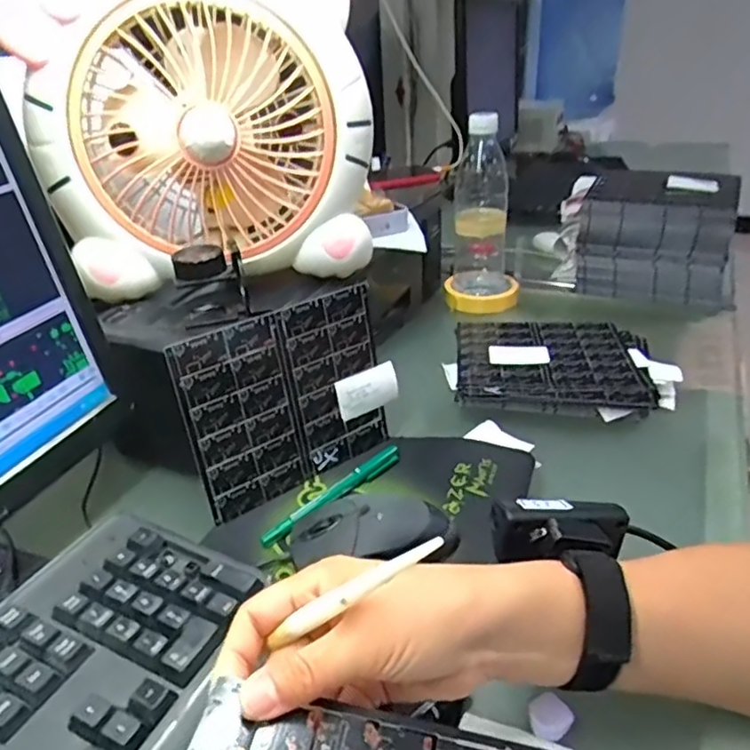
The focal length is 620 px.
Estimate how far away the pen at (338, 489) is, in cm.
48.7
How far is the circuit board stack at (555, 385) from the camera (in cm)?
63.1
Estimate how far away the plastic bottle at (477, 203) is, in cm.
79.0
